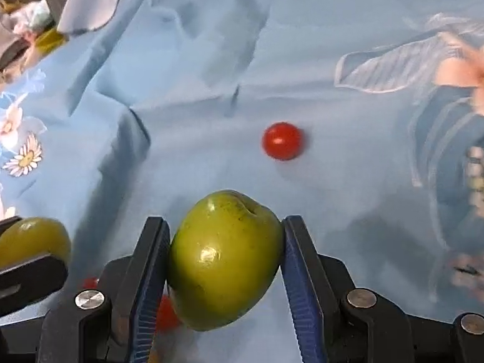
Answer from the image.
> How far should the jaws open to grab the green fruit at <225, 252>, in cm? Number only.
3.1
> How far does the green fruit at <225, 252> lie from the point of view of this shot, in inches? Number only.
3.9
